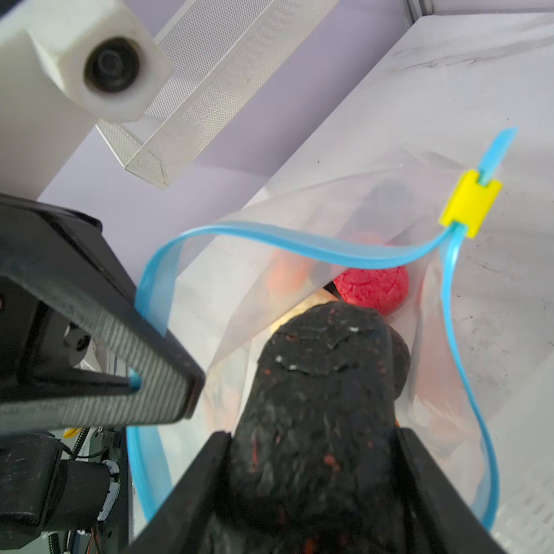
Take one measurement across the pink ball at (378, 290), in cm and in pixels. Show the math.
Physical size ≈ 6.1 cm
Edge pixels: (339, 292), (408, 290)
Apparent size = √((408 - 339)² + (292 - 290)²) = 69 px
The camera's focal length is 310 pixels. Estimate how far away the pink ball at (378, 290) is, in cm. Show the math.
Depth = focal length · physical size / apparent size = 310 · 6.1 / 69 = 27.4 cm
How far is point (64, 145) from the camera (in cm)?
11.9
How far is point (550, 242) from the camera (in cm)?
24.1
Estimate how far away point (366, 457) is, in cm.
7.2
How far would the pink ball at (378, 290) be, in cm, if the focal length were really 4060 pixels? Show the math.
Depth = focal length · physical size / apparent size = 4060 · 6.1 / 69 = 358.9 cm
